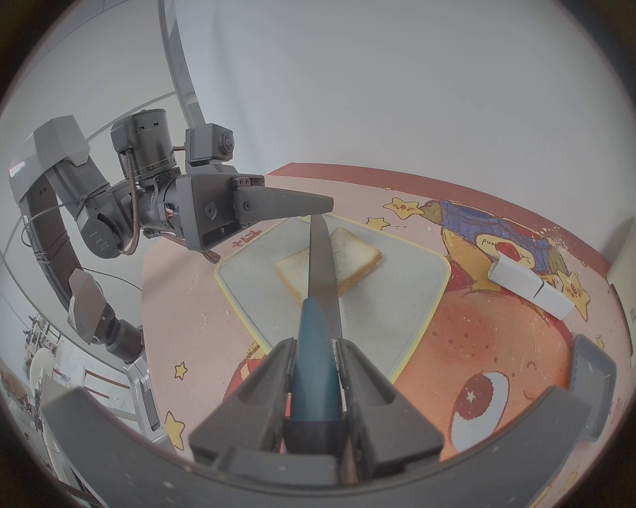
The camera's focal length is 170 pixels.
In this image, the depth of the pale cutting board at 410,290 is roughly 152 mm.
Relative to the camera, the point at 262,189 sits at a depth of 112 mm.
Between the point at 209,194 and the point at 267,105, the distance is 660 mm.
